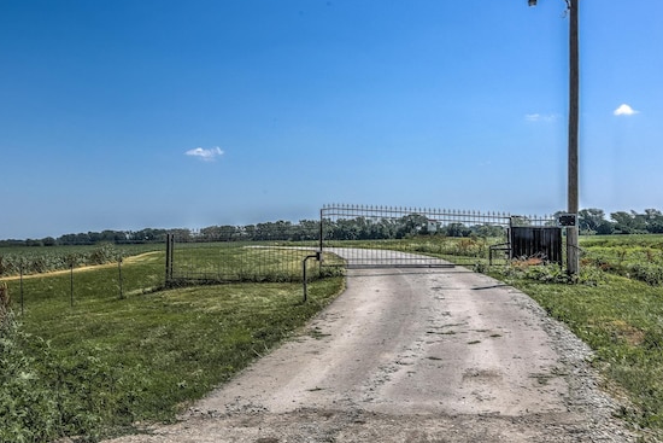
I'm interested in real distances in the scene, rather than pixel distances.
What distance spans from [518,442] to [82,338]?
25.7 feet

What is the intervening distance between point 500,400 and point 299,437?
89.1 inches

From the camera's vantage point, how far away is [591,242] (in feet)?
169

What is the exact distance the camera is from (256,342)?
29.5 feet

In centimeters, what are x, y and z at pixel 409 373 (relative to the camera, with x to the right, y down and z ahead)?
(97, 190, 708)

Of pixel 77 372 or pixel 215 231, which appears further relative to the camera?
pixel 215 231

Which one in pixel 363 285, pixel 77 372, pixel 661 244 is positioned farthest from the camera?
pixel 661 244

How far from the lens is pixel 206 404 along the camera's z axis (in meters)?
6.20

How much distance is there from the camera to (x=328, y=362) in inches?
305

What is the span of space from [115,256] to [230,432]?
32.2 metres

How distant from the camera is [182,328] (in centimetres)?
1025

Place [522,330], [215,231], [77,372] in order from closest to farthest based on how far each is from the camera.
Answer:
[77,372]
[522,330]
[215,231]

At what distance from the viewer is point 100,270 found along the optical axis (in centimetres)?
2543

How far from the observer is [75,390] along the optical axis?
6.10 metres

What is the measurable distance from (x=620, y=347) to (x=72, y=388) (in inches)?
287

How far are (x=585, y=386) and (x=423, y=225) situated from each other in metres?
12.9

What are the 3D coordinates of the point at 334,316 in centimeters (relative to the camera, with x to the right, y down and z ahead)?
(6, 185, 1099)

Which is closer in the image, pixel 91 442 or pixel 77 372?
pixel 91 442

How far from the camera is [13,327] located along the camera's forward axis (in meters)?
8.02

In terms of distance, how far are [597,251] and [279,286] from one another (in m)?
23.1

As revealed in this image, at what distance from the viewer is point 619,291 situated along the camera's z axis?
45.1ft

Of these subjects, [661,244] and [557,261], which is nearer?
[557,261]

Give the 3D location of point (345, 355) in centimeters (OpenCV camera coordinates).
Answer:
(20, 192, 813)
